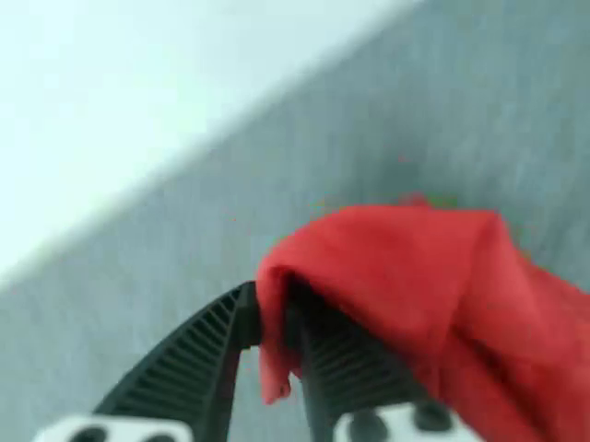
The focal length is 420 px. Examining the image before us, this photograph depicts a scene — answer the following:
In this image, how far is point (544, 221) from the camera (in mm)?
304

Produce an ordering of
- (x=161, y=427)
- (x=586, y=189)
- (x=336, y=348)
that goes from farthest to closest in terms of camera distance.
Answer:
(x=586, y=189) > (x=336, y=348) > (x=161, y=427)

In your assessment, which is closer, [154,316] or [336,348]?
[336,348]

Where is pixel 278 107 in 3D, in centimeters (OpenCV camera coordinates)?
(-1.4, -11.4, 41.2)

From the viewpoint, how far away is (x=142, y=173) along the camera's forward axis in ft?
1.31

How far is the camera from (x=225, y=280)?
1.155 feet

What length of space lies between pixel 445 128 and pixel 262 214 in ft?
0.57

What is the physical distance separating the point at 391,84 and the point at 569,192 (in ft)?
0.57

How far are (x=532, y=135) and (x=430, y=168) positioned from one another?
82 millimetres

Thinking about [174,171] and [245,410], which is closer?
[245,410]

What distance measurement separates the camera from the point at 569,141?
1.057 ft

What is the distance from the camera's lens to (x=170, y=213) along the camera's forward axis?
39.5 cm

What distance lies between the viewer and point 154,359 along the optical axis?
0.10 meters

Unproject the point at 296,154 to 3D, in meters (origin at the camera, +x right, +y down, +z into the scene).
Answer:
(0.003, -0.063, 0.385)

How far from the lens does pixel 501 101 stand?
35.1cm

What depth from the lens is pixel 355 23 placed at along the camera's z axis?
1.306 feet

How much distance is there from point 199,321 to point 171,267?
0.27m

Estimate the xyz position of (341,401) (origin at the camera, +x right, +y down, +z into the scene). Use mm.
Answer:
(10, 36, 83)

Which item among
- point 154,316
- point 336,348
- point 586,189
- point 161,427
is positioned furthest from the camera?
point 154,316

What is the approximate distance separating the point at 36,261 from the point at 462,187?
398mm

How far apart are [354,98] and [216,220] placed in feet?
0.57

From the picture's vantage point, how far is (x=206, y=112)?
15.61 inches

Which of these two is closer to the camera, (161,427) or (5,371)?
(161,427)
